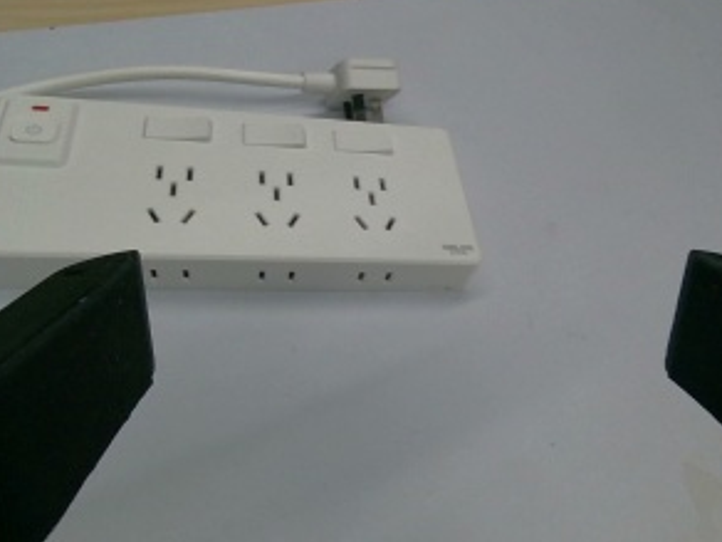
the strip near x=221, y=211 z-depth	22.8 cm
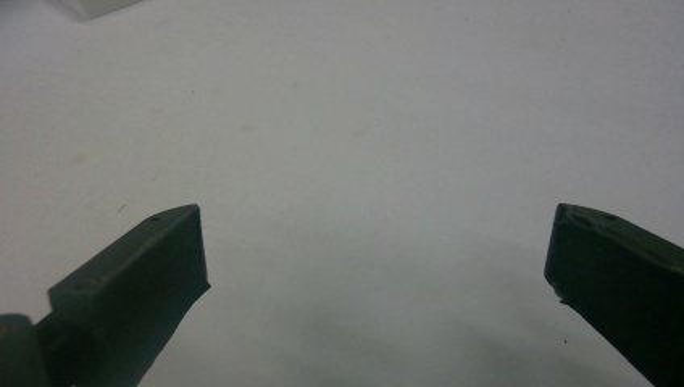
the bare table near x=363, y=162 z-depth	16.6 cm
